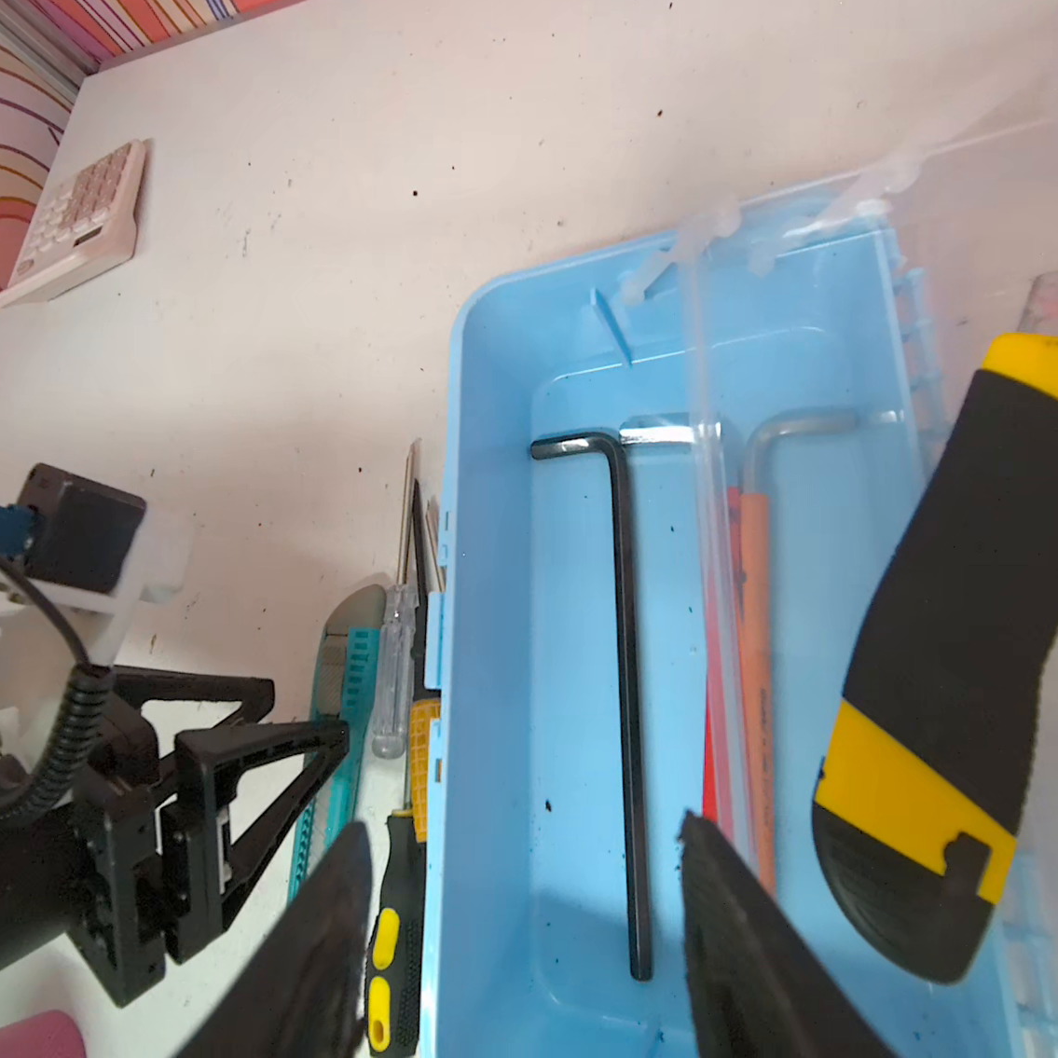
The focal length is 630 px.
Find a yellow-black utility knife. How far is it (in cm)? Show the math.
Pixel: (982, 617)
Edges: (883, 955), (1031, 332)
Span in pixels = √((1031 − 883)² + (955 − 332)²) = 640 px
True span ≈ 14.3 cm
Depth = focal length × true span ÷ span in pixels = 630 × 14.3 ÷ 640 = 14.1 cm
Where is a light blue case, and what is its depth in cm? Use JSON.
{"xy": [490, 617], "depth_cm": 24.6}
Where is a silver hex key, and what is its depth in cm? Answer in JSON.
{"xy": [798, 420], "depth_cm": 25.4}
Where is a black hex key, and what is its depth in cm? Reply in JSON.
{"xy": [628, 665], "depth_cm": 25.5}
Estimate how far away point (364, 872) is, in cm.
8.6
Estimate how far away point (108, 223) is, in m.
0.486
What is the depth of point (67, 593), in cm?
18.8
